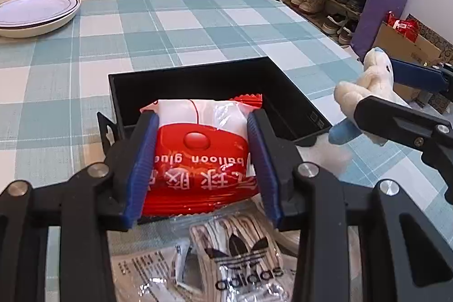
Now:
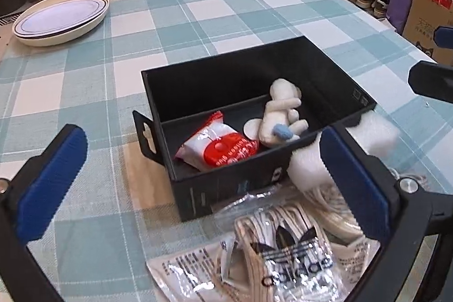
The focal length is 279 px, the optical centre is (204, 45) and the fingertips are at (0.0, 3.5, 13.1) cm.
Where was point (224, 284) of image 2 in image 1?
[179, 287]
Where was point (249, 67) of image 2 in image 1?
[212, 82]
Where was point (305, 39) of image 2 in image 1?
[268, 60]
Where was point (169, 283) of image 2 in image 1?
[125, 283]
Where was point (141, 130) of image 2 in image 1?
[104, 132]
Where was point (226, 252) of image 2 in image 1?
[181, 256]
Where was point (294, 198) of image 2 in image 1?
[247, 210]
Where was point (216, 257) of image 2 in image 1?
[170, 261]
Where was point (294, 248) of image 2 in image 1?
[247, 256]
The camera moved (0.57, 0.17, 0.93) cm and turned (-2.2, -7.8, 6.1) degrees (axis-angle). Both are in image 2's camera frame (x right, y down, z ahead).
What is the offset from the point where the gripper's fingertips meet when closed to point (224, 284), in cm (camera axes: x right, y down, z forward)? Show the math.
In image 1: (179, 287)
Lens distortion: too large to triangulate
Depth by eye ≈ 13.6 cm
Right of the camera ≈ 1.4 cm
Down from the camera ≈ 16.2 cm
Offset = (right, down, depth) - fingertips = (1.4, 16.2, 13.6) - (0.0, 3.5, 13.1) = (1.4, 12.7, 0.5) cm
Between the fingers? no
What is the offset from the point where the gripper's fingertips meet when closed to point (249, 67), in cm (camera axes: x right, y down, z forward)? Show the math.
In image 1: (212, 82)
Lens distortion: small
Without the rotation = (212, 82) rotated by (2.2, 7.8, -6.1) degrees = (254, 68)
Shift in x = 254 - 249 = 5 px, too small to triangulate
Depth by eye ≈ 28.4 cm
Right of the camera = (x - centre x) · depth / focal length = (249 - 204) · 28.4 / 279 = 4.6 cm
Down from the camera = (y - centre y) · depth / focal length = (67 - 45) · 28.4 / 279 = 2.2 cm
Offset = (right, down, depth) - fingertips = (4.6, 2.2, 28.4) - (0.0, 3.5, 13.1) = (4.6, -1.3, 15.3) cm
Between the fingers? no
